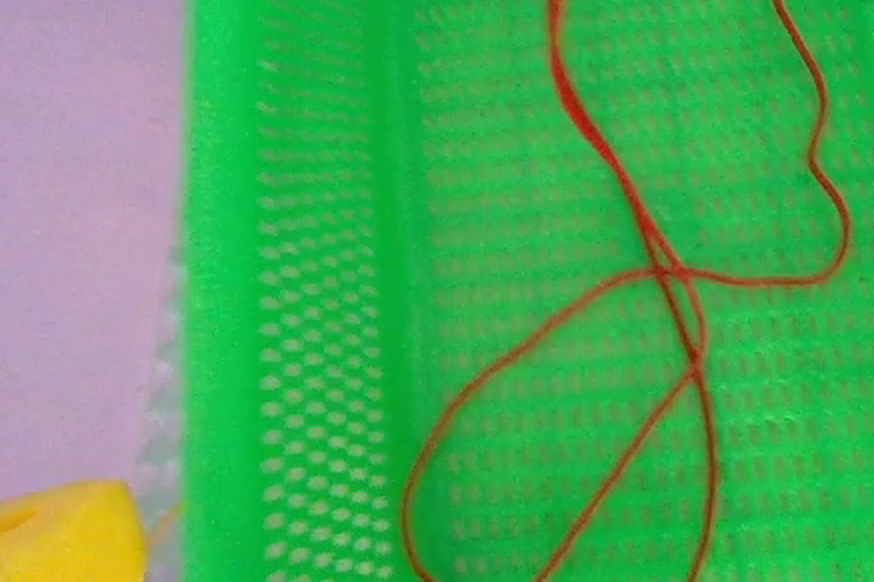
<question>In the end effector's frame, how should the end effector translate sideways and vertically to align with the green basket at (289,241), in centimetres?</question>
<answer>Left by 7.1 centimetres, down by 3.6 centimetres</answer>
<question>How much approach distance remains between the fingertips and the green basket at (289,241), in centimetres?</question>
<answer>14.0 centimetres</answer>
